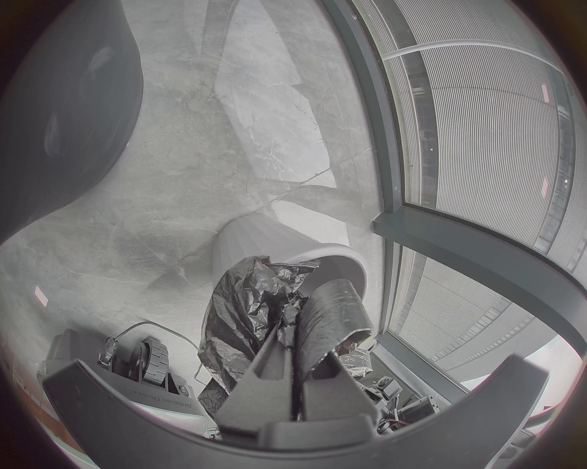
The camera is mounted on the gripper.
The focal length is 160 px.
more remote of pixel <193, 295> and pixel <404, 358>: Pixel <404, 358>.
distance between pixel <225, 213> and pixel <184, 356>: 49.3 cm.
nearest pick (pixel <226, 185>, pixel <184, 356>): Pixel <226, 185>.
